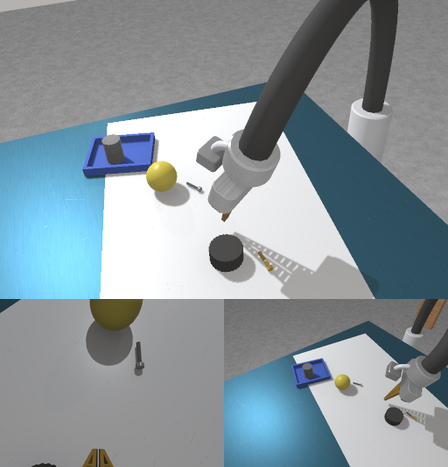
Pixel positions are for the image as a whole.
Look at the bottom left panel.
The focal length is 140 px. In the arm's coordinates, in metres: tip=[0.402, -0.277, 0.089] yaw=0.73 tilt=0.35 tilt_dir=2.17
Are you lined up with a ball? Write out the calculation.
Ball: at (115, 312)
Where the gripper would land: (97, 450)
Error right in the image ~ 0.014 m
Error up in the image ~ 0.130 m
Image right, in the arm's axes = (cos(yaw), sin(yaw)) = (cos(0.73), sin(0.73)) = (0.745, 0.667)
Image up, in the arm's axes = (-sin(yaw), cos(yaw)) = (-0.667, 0.745)
Move = error right * image right + error up * image up = 0.014 * (0.745, 0.667) + 0.130 * (-0.667, 0.745) = (-0.076, 0.106) m
New position = tip + move = (0.402, -0.277) + (-0.076, 0.106) = (0.326, -0.171) m
Length of the move = sqrt((-0.076)**2 + 0.106**2) = 0.130 m
Lined up (within 0.02 m)? 0.130 >= 0.02, so no
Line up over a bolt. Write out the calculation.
Bolt: at (139, 364)
Where the gripper would land: (97, 450)
Error right in the image ~ 0.045 m
Error up in the image ~ 0.092 m
Image right, in the arm's axes = (cos(yaw), sin(yaw)) = (cos(0.73), sin(0.73)) = (0.745, 0.667)
Image up, in the arm's axes = (-sin(yaw), cos(yaw)) = (-0.667, 0.745)
Move = error right * image right + error up * image up = 0.045 * (0.745, 0.667) + 0.092 * (-0.667, 0.745) = (-0.028, 0.099) m
New position = tip + move = (0.402, -0.277) + (-0.028, 0.099) = (0.374, -0.178) m
Length of the move = sqrt((-0.028)**2 + 0.099**2) = 0.103 m
Lined up already (within 0.02 m)? 0.103 >= 0.02, so no
